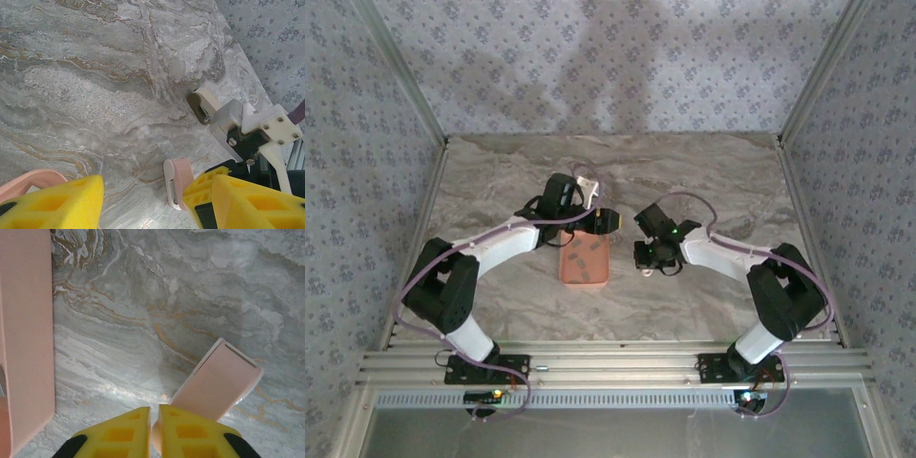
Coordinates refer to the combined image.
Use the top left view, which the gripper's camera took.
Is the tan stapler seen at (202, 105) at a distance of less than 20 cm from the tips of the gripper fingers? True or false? False.
